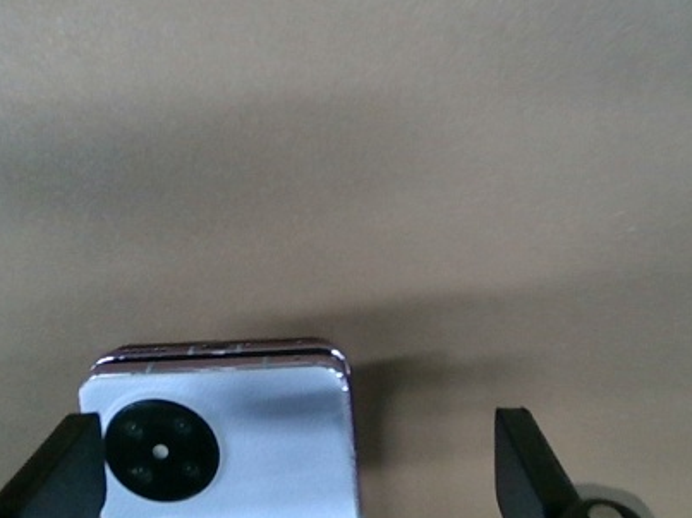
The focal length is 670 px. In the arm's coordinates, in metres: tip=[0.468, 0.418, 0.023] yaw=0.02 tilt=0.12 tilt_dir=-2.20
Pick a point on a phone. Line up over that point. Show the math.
Phone: at (229, 470)
Where the gripper would land: (304, 406)
Error right in the image ≈ -0.020 m
Error up in the image ≈ -0.019 m
Image right, in the arm's axes = (cos(yaw), sin(yaw)) = (cos(0.02), sin(0.02)) = (1.000, 0.020)
Image up, in the arm's axes = (-sin(yaw), cos(yaw)) = (-0.020, 1.000)
Move = error right · image right + error up · image up = -0.020 · (1.000, 0.020) + (-0.019) · (-0.020, 1.000) = (-0.020, -0.019) m
New position = tip + move = (0.468, 0.418) + (-0.020, -0.019) = (0.448, 0.399) m
Distance to move = √((-0.020)² + (-0.019)²) = 0.028 m
Lined up already (within 0.02 m)? 0.028 ≥ 0.02, so no
